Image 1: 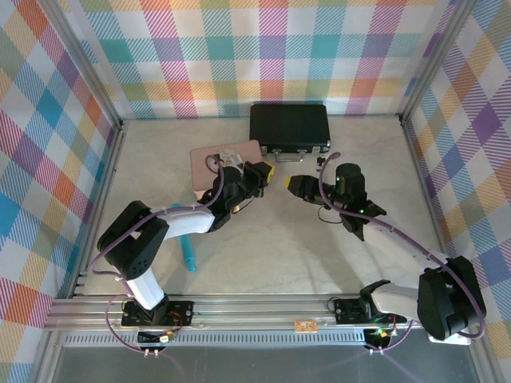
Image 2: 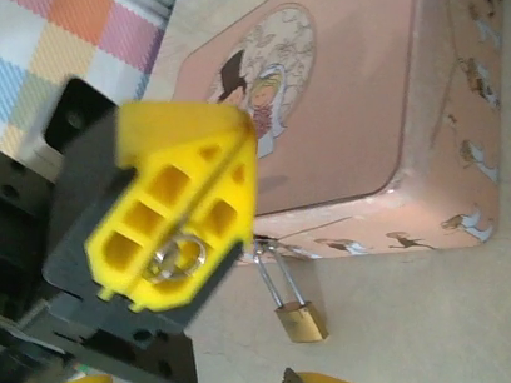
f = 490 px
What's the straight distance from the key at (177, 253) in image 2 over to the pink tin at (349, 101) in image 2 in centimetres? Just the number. 15.7
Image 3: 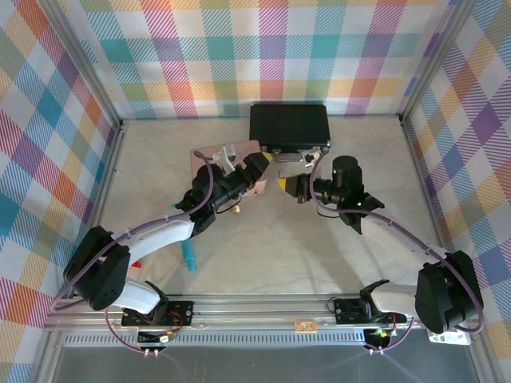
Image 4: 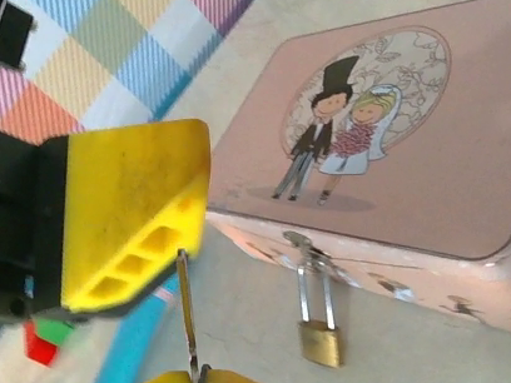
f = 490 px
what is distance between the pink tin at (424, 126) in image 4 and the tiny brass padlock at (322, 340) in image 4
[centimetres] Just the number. 14.5
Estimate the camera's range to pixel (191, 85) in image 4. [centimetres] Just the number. 71.7
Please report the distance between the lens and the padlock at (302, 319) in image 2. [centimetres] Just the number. 32.4
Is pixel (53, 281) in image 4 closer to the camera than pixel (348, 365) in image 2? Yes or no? Yes
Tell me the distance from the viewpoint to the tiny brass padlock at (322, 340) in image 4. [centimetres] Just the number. 32.1
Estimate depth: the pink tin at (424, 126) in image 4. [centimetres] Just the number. 28.9
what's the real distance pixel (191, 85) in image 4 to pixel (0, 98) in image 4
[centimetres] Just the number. 26.6
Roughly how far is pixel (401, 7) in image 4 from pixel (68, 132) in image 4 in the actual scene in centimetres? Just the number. 47.2
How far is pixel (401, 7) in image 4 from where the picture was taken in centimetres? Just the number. 51.7
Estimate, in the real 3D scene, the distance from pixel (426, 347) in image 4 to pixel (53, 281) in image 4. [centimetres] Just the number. 23.9
